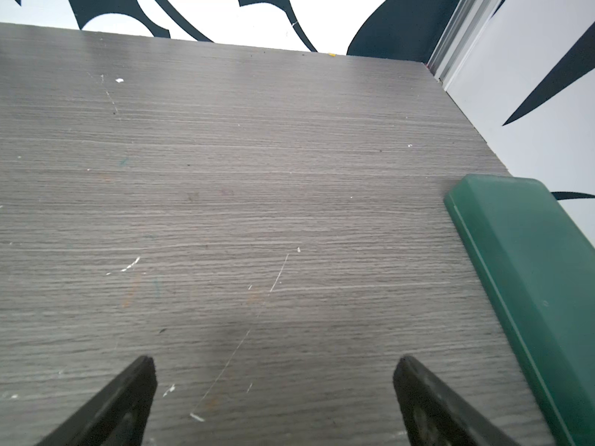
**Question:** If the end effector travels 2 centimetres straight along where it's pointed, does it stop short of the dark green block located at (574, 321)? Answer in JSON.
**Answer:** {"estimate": true}

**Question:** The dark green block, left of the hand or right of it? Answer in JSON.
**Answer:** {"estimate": "right"}

